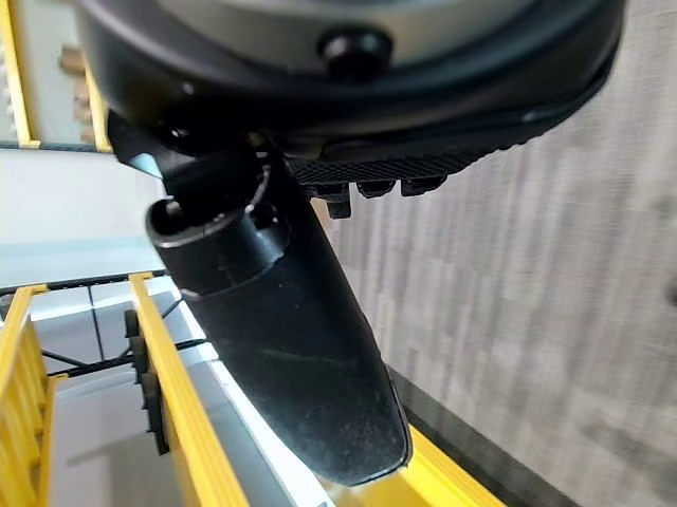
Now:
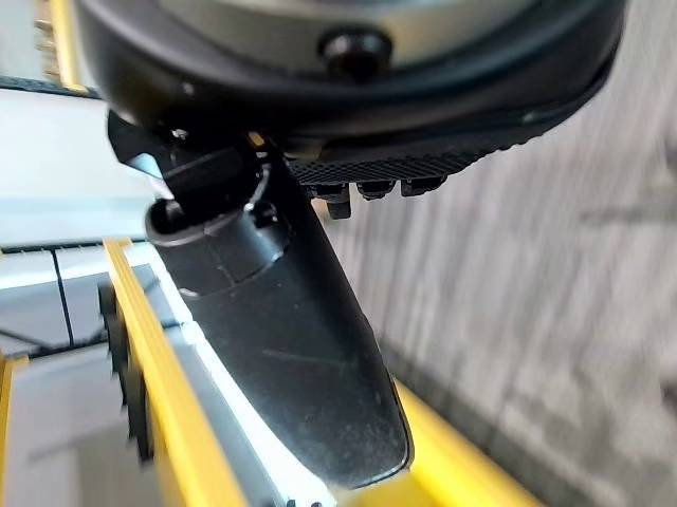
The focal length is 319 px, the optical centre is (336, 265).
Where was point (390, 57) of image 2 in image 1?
on the gripper
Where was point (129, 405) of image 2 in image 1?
[150, 404]
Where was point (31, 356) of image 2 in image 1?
[70, 375]
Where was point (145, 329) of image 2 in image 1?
[161, 347]
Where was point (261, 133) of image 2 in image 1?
on the gripper
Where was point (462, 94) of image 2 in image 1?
on the gripper
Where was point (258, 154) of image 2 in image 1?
on the gripper
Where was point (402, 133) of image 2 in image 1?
on the gripper
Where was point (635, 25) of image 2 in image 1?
hidden
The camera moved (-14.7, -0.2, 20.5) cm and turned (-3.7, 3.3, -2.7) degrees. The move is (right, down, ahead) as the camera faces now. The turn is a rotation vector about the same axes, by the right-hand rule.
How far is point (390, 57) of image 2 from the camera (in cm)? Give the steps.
Same point in image 1: it moves with the camera, so can't triangulate
Depth ≈ 4.8 cm
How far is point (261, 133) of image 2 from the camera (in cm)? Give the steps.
Same point in image 1: it moves with the camera, so can't triangulate
Depth ≈ 6.0 cm
